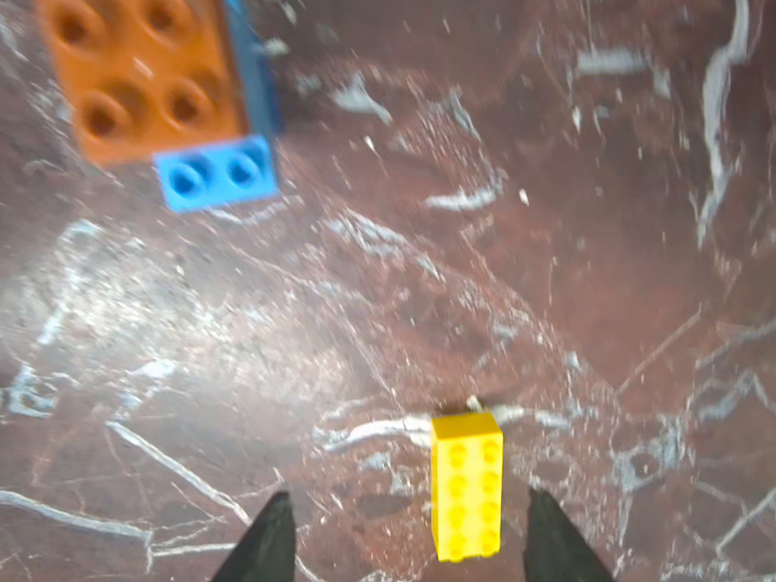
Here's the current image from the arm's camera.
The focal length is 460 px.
* **farther from viewpoint the orange brick @ (143, 69) vs the long yellow brick @ (466, 489):** The long yellow brick
* **the long yellow brick @ (466, 489) aperture needed:** 3.5 cm
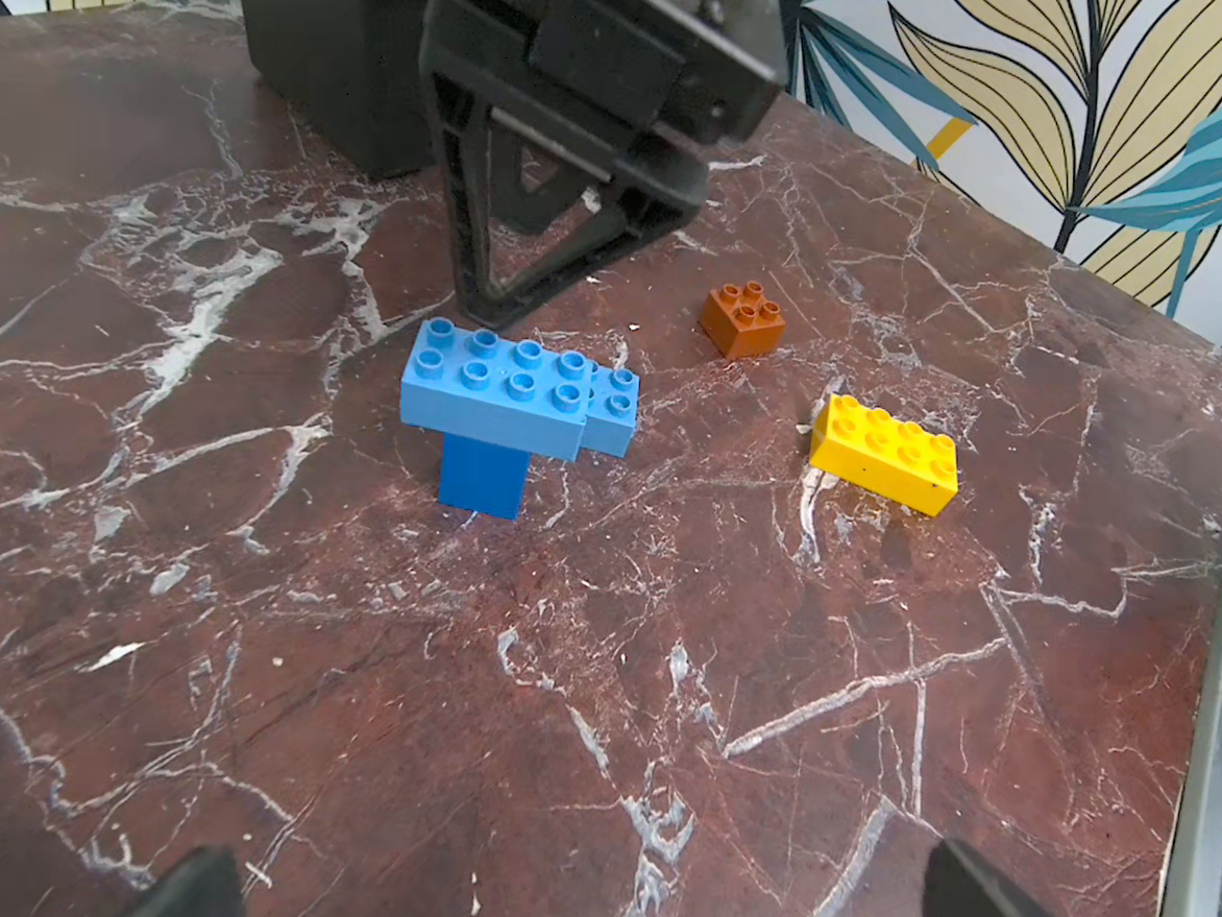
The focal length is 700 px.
* **the yellow brick @ (886, 452) aperture needed:** 3.6 cm
